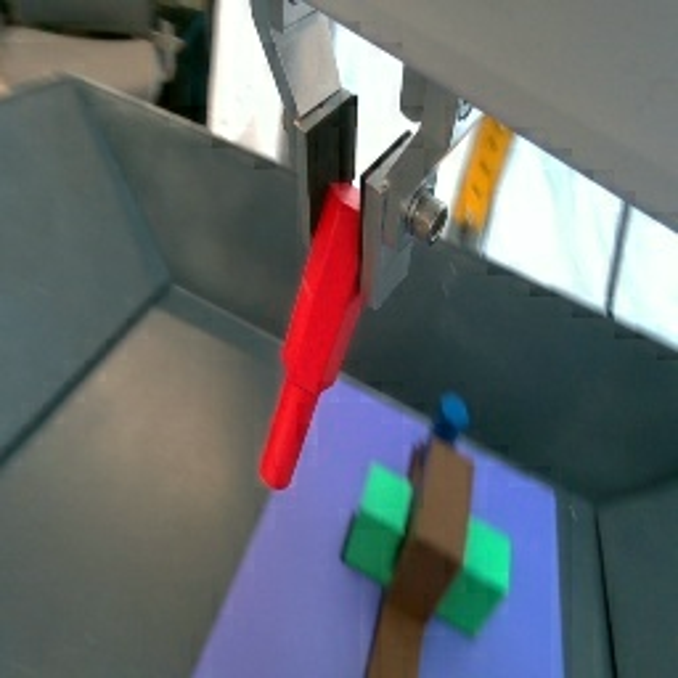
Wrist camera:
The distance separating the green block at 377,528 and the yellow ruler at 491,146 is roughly three hundred three millimetres.
